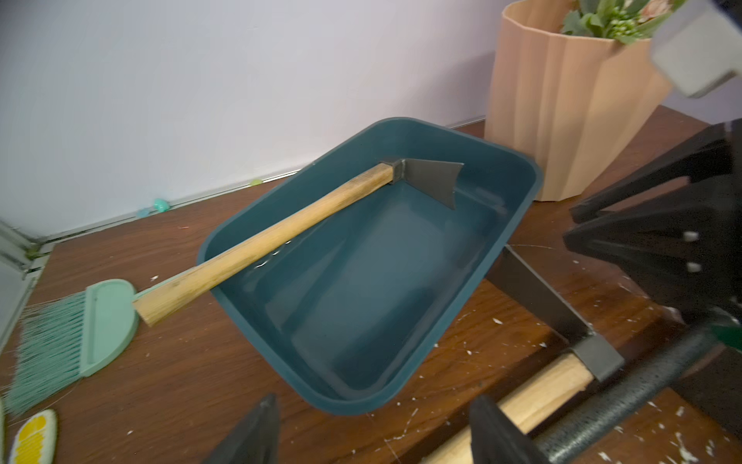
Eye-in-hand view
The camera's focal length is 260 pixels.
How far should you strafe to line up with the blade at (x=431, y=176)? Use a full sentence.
The side-to-side move that centers the gripper on the blade at (x=431, y=176) is 8.7 centimetres to the right.

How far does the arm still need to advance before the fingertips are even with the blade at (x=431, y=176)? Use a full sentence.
Moving straight along its axis, the tool tip reaches the level of the blade at (x=431, y=176) after 31.9 centimetres.

